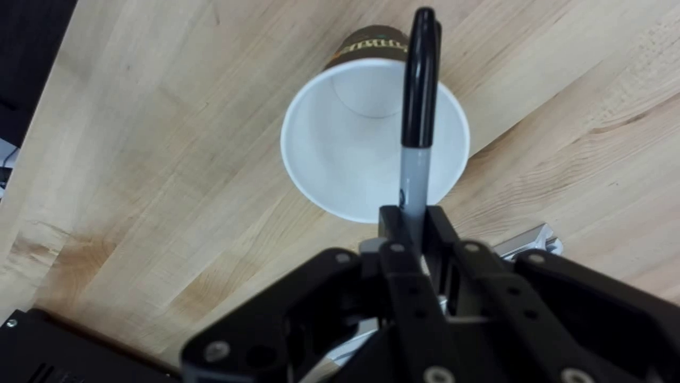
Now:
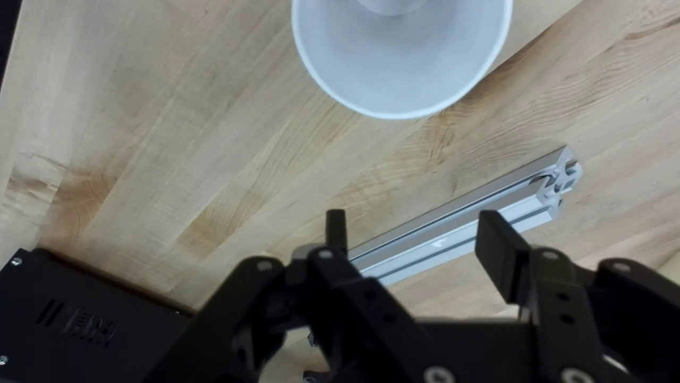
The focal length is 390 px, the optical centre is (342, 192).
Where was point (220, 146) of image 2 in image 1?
[216, 218]
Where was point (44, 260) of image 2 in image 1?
[39, 321]
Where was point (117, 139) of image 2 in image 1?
[119, 209]
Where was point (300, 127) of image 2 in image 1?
[292, 202]
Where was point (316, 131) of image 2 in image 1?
[307, 206]
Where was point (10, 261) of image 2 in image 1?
[6, 323]
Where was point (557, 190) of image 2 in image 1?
hidden
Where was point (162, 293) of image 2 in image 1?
[153, 354]
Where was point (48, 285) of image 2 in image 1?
[40, 347]
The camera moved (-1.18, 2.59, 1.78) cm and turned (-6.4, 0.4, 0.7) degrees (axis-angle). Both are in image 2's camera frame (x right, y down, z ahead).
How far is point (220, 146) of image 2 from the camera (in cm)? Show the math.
Match in image 1: (216, 218)
Lens distortion: small
With the camera's turn undone = (216, 218) rotated by (6.4, -0.4, -0.7) degrees = (213, 176)
Disparity in y = 176 - 146 = 30 px
Pixels from centre = 176 - 192 = -16 px
Depth = (focal length × move down - pixels from centre × move ahead) / disparity = (390 × 2.59 - (-16) × 1.78) / 30 = (1010.1 - (-28.48)) / 30 = 1038.58 / 30 = 34.6 cm
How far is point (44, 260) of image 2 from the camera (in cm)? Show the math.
Match in image 1: (39, 321)
Lens distortion: small
With the camera's turn undone = (39, 321) rotated by (6.4, -0.4, -0.7) degrees = (45, 278)
Disparity in y = 278 - 260 = 18 px
Pixels from centre = 278 - 192 = 86 px
Depth = (focal length × move down - pixels from centre × move ahead) / disparity = (390 × 2.59 - 86 × 1.78) / 18 = (1010.1 - 153.08) / 18 = 857.02 / 18 = 47.6 cm
